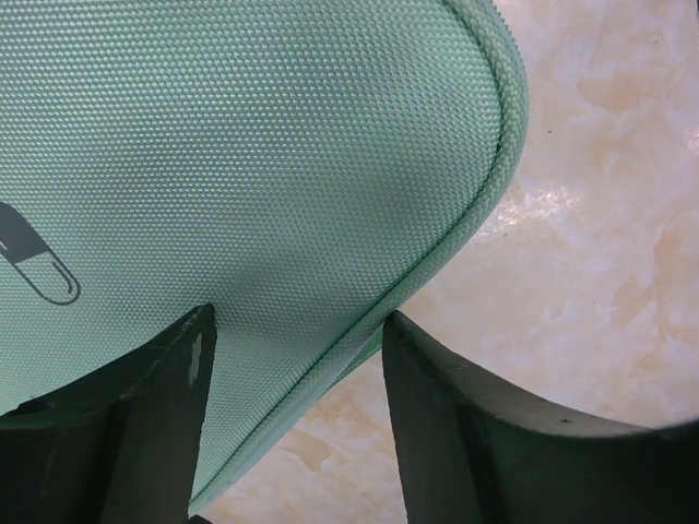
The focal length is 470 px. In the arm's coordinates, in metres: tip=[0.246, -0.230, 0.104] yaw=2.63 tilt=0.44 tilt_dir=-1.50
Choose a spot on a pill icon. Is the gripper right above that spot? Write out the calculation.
Pill icon: pixel (6, 228)
Where the gripper would land: (295, 321)
Gap right in the picture ≈ -0.089 m
Gap up in the picture ≈ 0.028 m
Picture right, in the arm's axes = (cos(yaw), sin(yaw)) = (cos(2.63), sin(2.63)) = (-0.872, 0.490)
Picture up, in the arm's axes = (-sin(yaw), cos(yaw)) = (-0.490, -0.872)
Move = gap right × picture right + gap up × picture up = -0.089 × (-0.872, 0.490) + 0.028 × (-0.490, -0.872) = (0.064, -0.068) m
New position = tip + move = (0.246, -0.230) + (0.064, -0.068) = (0.310, -0.298) m
Distance to move = √(0.064² + (-0.068)²) = 0.093 m
Lined up (within 0.02 m)? 0.093 ≥ 0.02, so no
